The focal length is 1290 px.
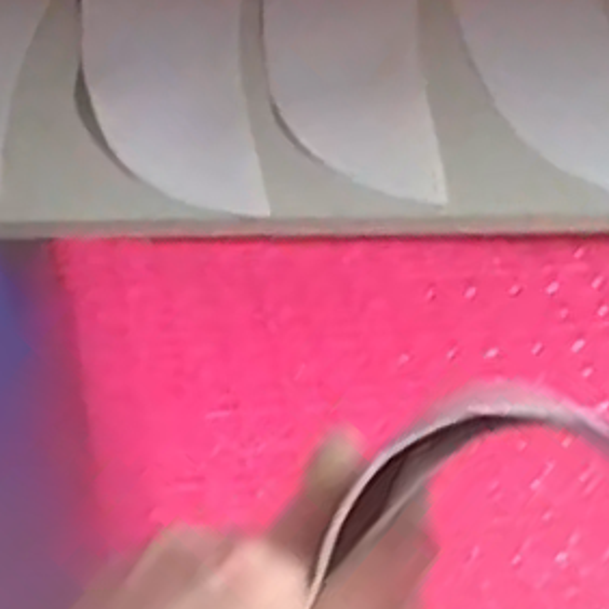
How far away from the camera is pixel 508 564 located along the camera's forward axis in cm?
41.4

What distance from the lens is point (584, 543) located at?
1.390 ft

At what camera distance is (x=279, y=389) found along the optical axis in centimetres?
43.7

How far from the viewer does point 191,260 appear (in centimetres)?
46.3

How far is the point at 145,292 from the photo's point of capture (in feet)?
1.480

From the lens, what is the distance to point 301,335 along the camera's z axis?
453 mm

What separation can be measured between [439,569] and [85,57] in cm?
24.3

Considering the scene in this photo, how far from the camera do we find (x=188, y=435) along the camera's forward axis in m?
0.417

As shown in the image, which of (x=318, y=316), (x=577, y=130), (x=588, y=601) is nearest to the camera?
(x=588, y=601)

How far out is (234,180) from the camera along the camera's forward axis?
0.478 m

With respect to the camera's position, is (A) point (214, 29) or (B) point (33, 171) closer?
(B) point (33, 171)

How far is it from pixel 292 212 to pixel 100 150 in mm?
76

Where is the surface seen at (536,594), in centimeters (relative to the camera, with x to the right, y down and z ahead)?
(7.2, 9.1, 41.1)

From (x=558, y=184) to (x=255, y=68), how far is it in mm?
127

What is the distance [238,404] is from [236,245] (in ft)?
0.224

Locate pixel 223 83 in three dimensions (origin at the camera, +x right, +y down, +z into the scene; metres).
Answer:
(-0.032, -0.087, 0.505)

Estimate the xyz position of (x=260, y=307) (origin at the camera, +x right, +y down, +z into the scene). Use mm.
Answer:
(-16, 1, 456)

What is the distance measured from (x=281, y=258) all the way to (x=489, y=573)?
13.5cm

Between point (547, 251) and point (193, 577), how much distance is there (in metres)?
0.267

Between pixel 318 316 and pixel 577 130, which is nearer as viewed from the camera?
pixel 318 316

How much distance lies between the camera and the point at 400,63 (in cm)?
52.4

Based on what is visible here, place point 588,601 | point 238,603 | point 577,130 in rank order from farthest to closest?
point 577,130
point 588,601
point 238,603

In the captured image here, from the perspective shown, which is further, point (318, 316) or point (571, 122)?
point (571, 122)
